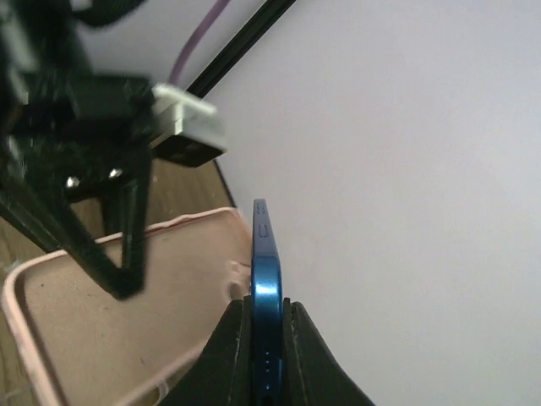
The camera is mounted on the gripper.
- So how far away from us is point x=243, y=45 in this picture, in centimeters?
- That's 69.9cm.
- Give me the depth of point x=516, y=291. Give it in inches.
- 16.6in from the camera.
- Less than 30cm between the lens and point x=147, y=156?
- yes
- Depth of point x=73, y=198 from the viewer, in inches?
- Approximately 6.6in.
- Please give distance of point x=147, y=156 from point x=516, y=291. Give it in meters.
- Close to 0.476m.
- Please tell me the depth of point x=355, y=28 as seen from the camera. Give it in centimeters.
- Close to 56.9cm.
